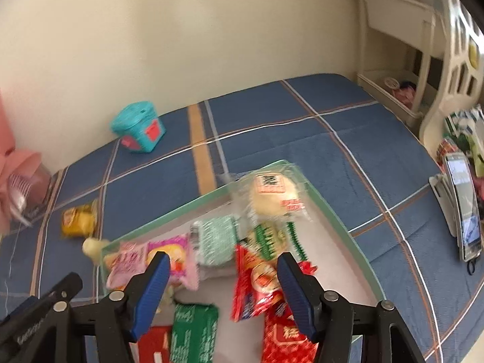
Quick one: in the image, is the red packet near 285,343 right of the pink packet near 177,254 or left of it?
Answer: right
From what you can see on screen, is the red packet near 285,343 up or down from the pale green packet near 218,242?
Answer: down
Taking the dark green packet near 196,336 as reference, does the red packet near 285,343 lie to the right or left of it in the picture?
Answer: right
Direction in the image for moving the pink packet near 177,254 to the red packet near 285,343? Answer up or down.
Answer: down
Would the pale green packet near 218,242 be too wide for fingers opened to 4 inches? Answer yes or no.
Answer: No.
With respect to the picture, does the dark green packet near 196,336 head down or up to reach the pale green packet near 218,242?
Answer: up
